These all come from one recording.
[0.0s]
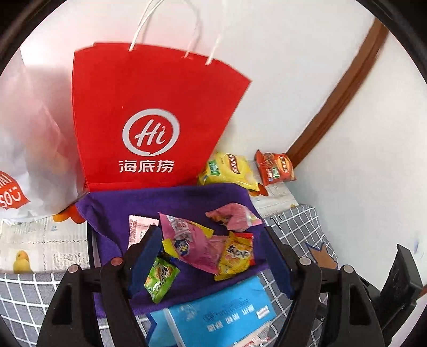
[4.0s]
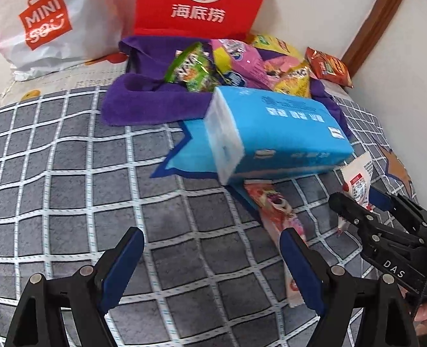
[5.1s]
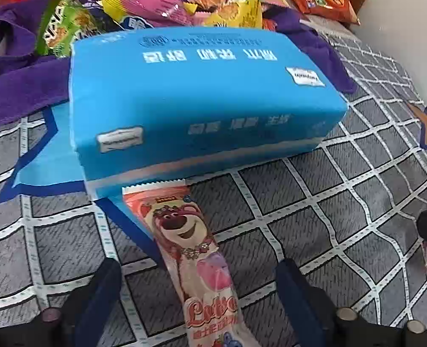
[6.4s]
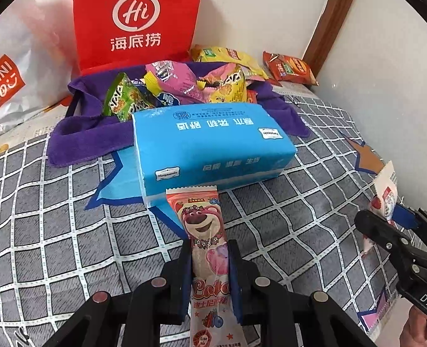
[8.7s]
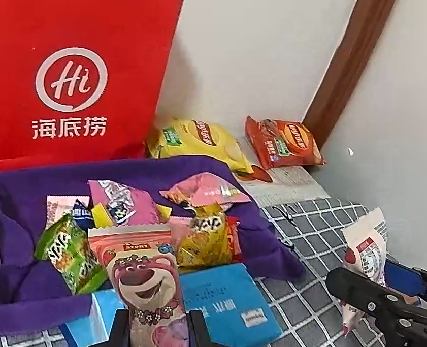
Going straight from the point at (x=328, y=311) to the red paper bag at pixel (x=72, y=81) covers 16.7 in.
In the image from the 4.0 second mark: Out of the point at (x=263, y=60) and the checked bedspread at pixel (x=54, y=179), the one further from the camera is the point at (x=263, y=60).
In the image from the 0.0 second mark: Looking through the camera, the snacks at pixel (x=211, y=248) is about 9.9 in away.
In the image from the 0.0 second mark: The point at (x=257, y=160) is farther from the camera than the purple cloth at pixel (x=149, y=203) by 9.6 in.
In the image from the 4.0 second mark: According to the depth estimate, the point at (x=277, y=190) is 7.9 in from the camera.
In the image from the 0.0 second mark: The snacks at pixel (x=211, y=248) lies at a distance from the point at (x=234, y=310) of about 4.3 in.
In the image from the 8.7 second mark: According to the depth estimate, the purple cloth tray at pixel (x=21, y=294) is 9.6 in from the camera.
